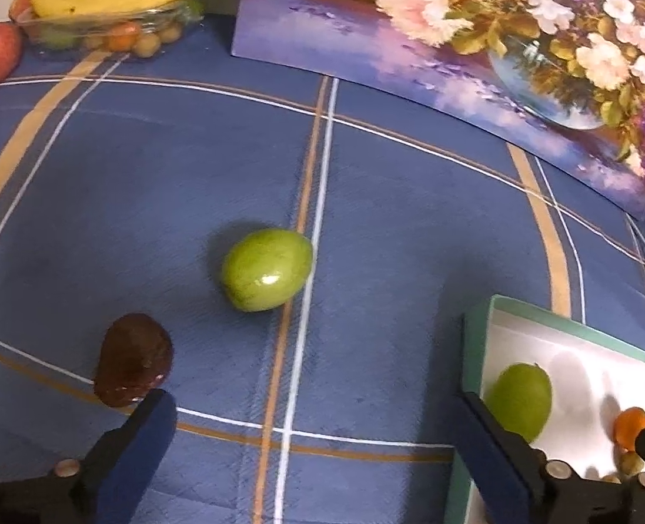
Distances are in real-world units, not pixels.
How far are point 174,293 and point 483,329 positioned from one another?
0.168 m

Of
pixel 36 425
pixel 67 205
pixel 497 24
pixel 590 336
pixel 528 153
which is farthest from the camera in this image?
pixel 528 153

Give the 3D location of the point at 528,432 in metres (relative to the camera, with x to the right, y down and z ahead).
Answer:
(0.113, 0.090, 0.157)

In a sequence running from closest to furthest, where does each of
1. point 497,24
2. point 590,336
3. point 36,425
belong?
point 36,425
point 590,336
point 497,24

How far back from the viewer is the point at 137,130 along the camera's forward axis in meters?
0.218

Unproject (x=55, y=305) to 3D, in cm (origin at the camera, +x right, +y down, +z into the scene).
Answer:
(-14.2, 2.0, 15.3)

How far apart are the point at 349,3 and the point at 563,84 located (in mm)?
225

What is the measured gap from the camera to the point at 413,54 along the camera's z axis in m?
0.281

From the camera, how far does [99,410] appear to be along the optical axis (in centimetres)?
13.8

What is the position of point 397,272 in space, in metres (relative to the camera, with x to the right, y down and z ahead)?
(0.046, 0.006, 0.215)

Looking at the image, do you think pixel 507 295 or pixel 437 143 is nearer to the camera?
pixel 507 295

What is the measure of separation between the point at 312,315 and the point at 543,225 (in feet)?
0.757

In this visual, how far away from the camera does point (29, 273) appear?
0.508ft

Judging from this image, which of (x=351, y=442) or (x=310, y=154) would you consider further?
(x=310, y=154)

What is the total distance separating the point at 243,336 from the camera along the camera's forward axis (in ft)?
0.575

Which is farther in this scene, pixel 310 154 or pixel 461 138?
pixel 461 138

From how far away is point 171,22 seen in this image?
25.2 centimetres

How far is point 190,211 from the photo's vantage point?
0.199 meters

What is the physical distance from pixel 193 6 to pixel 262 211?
234mm

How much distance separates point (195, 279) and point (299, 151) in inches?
4.56

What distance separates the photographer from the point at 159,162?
0.209 m

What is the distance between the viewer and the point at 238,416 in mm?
156

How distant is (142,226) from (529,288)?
0.868 ft
